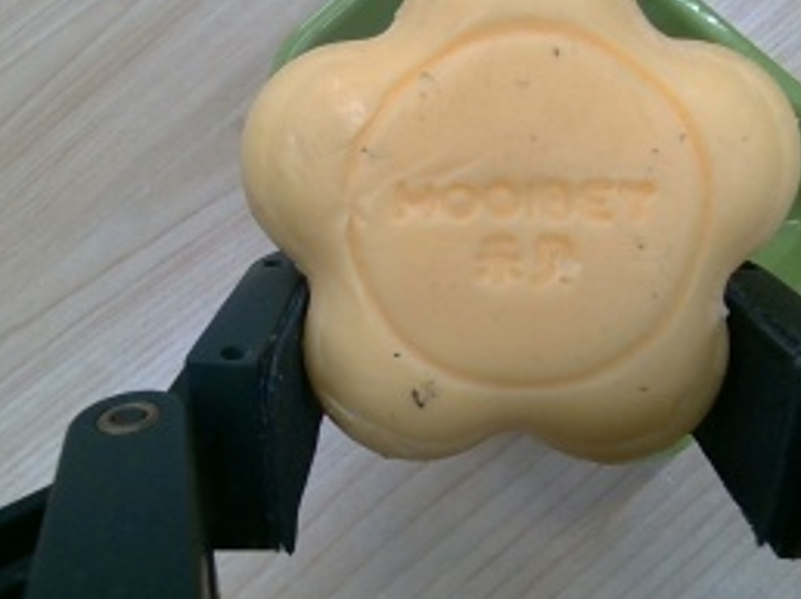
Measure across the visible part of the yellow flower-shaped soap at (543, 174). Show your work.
Physical size ≈ 5.0 cm
Opposite edges: (345, 430), (655, 31)
Apparent size = √((655 − 345)² + (430 − 31)²) = 505 px
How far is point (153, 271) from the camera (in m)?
0.18
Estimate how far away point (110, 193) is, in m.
0.19
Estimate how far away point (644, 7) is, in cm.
15.8
